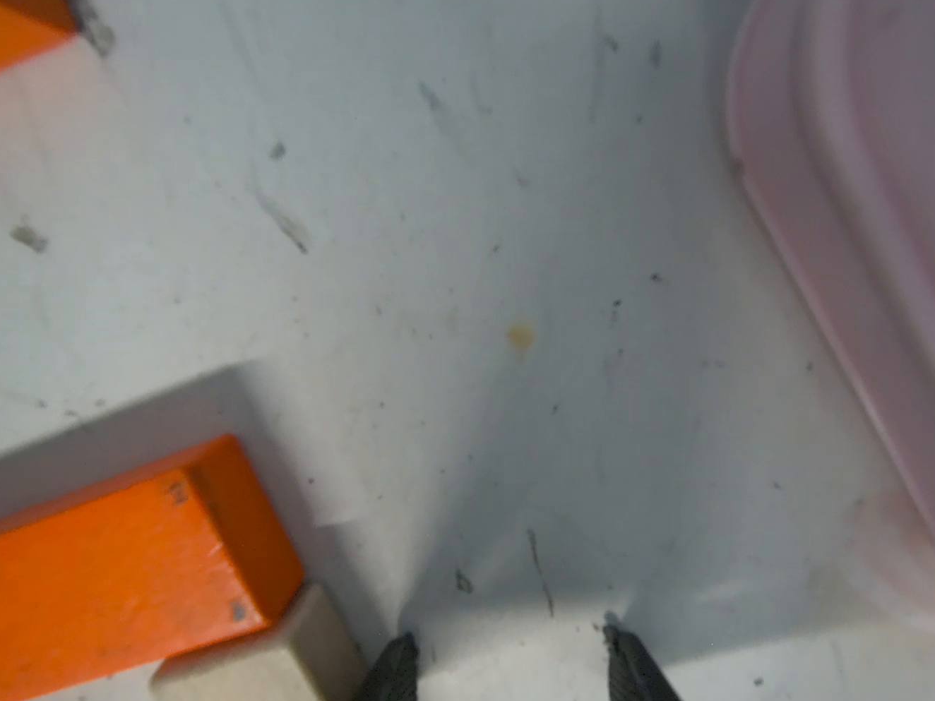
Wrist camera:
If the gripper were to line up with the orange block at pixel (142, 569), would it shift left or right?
left
